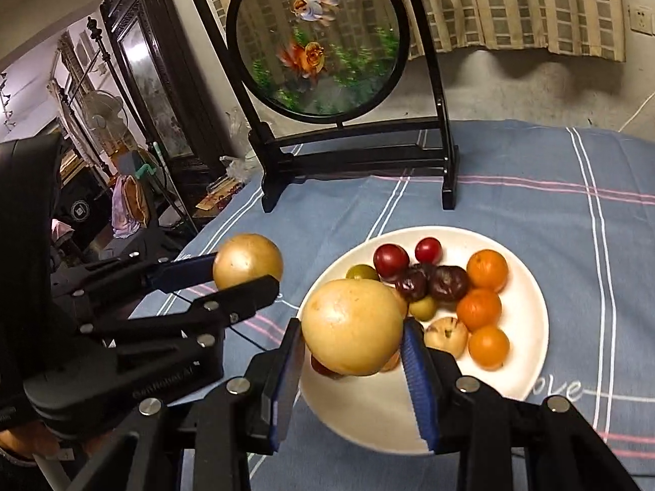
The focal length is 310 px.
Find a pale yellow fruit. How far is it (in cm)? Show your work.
Location: (351, 318)
Edge pixels: (301, 327), (402, 327)
Size in pixels = 402 − 301 = 101 px
Actual size ≈ 3.7 cm
Depth = focal length × actual size / size in pixels = 310 × 3.7 / 101 = 11.4 cm
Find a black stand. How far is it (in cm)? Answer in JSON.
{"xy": [281, 168], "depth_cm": 59.5}
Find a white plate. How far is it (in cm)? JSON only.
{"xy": [371, 411], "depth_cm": 25.7}
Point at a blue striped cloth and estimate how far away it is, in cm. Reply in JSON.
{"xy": [603, 216], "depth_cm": 30.5}
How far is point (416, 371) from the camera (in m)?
0.09
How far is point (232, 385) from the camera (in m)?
0.07
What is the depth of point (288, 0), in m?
0.34
